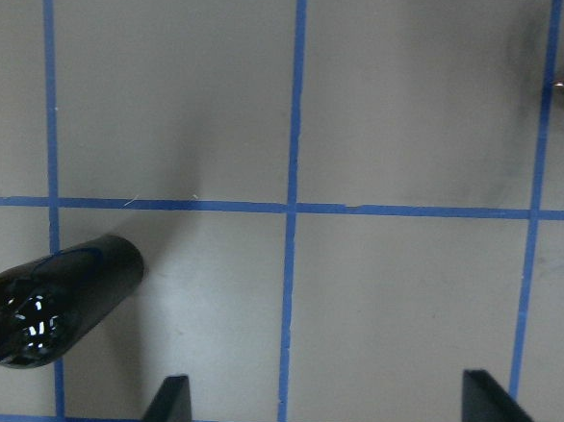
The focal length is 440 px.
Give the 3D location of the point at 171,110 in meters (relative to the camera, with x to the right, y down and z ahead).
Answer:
(-0.108, -0.099, 0.439)

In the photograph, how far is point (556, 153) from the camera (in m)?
0.43

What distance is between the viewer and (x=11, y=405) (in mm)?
484

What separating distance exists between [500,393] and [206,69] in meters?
0.39

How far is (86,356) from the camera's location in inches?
18.66

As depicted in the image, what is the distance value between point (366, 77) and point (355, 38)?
3.7 centimetres

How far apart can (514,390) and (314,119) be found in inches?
14.00

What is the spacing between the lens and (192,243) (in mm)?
455

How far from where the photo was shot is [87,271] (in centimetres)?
35.2

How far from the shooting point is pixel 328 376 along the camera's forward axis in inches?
18.43

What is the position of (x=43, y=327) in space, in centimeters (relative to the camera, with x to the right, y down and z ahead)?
(-15.6, 7.6, 29.4)

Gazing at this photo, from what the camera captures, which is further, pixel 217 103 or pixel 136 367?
pixel 136 367

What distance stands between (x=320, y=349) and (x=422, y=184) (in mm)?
200

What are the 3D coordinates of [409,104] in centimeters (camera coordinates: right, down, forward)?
(12.4, -10.4, 43.1)

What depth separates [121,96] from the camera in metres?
0.44

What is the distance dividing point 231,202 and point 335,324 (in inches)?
6.54

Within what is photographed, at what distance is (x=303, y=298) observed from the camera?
458 mm

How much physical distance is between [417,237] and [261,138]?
0.19 metres

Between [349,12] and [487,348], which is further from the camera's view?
[487,348]

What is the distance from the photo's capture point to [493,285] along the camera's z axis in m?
0.45
